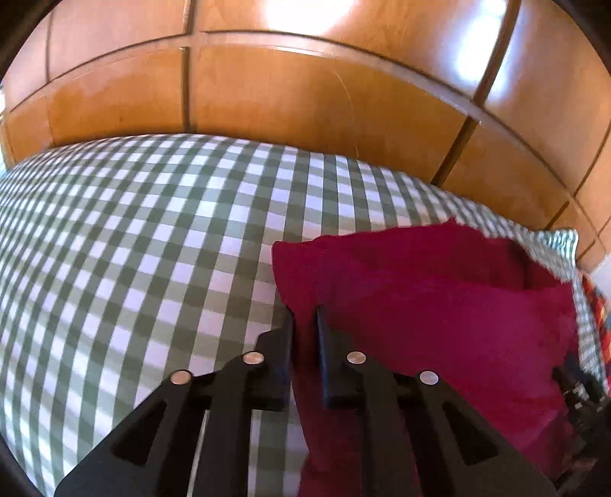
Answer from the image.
Looking at the dark red garment @ (439,298) and the spot at pixel (125,182), the camera sits closer to the dark red garment @ (439,298).
The image puts the green-and-white checked bed cover @ (134,237) at a depth of 15 cm.
Of the spot at pixel (226,159) and the spot at pixel (454,115), the one with the larger depth is the spot at pixel (454,115).
Measured from the camera, the closer of the spot at pixel (347,97) and the spot at pixel (349,64) is the spot at pixel (349,64).
The camera is separated from the spot at pixel (217,382) by 6 cm.
The camera is separated from the spot at pixel (497,190) by 35 cm.
